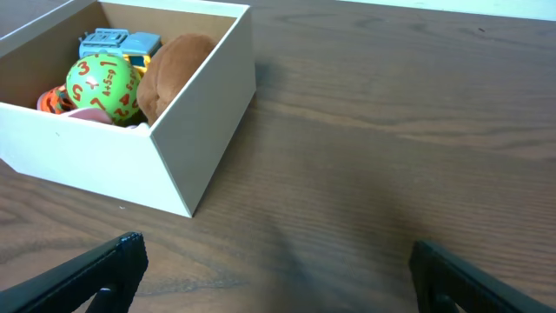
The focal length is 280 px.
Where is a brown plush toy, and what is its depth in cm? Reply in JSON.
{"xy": [178, 59], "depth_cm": 24.6}
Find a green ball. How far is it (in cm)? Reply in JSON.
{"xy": [102, 78], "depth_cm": 25.5}
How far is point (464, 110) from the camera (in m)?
0.329
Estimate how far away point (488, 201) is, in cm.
25.0
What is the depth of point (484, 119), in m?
0.319
